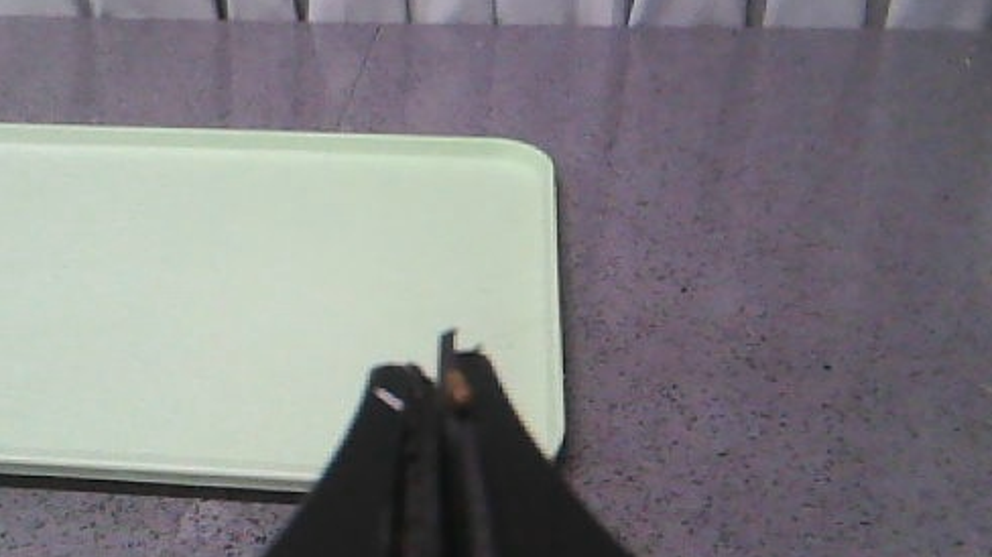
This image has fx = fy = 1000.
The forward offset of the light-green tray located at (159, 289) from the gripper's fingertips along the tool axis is 300 mm.
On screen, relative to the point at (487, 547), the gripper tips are higher.
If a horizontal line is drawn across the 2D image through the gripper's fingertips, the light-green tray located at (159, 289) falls above it.
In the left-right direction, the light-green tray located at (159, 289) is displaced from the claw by 119 mm left.
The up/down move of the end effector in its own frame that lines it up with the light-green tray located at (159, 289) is 139 mm down.
